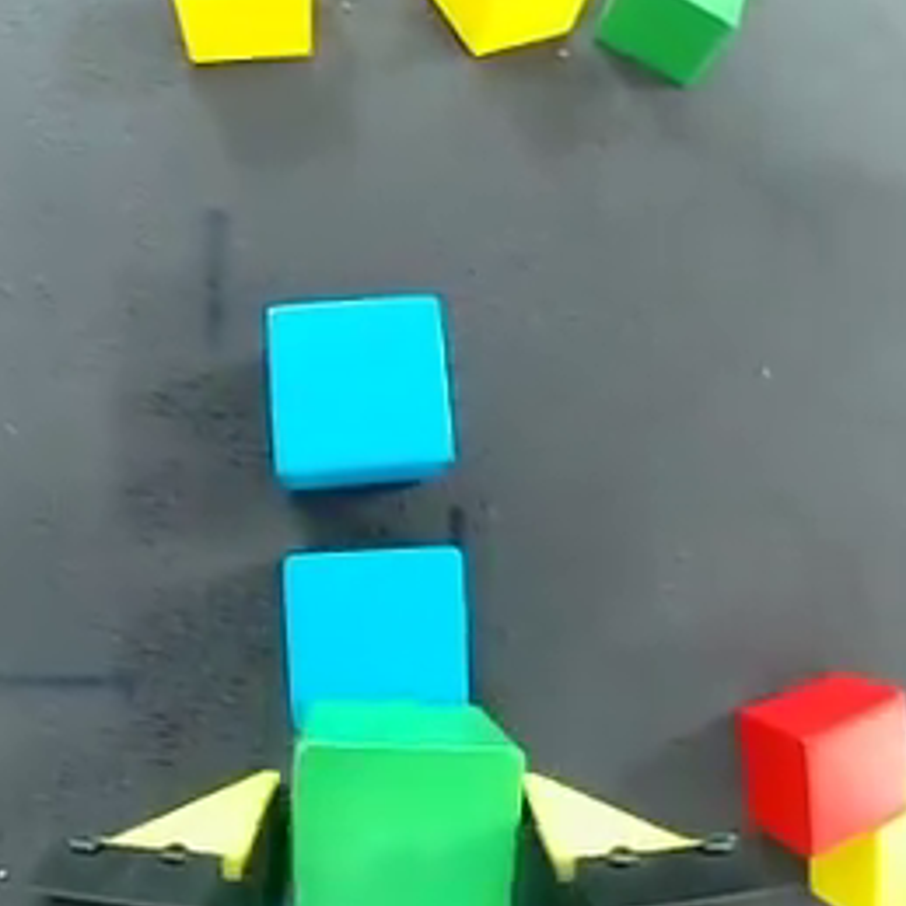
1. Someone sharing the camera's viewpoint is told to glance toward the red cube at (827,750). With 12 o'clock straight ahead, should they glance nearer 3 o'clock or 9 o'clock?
3 o'clock
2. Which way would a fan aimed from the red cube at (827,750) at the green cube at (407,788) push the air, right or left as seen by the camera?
left
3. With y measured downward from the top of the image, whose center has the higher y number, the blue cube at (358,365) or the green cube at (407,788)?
the green cube
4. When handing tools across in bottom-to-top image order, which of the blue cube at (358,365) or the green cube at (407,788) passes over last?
the blue cube
